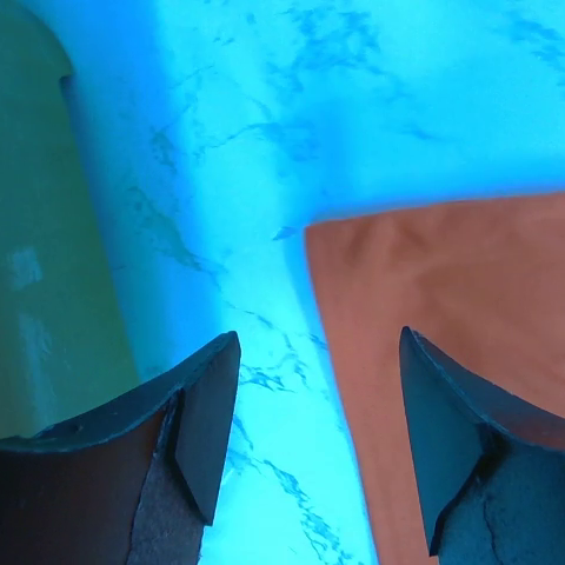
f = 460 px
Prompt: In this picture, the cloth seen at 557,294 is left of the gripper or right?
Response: right

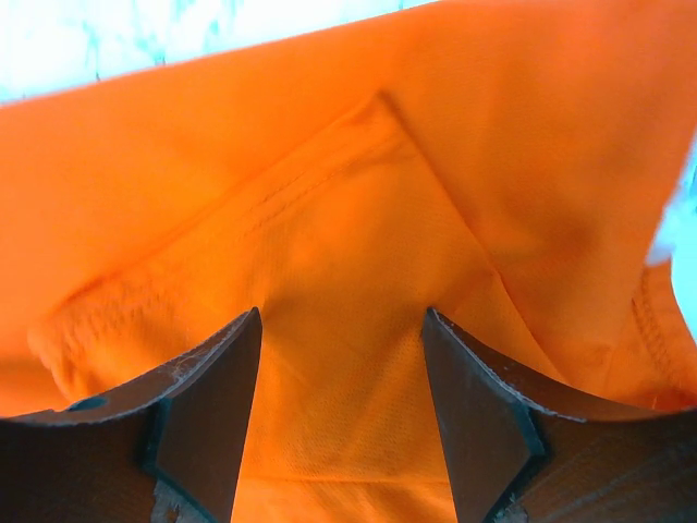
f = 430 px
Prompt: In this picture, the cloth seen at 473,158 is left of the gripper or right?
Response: right

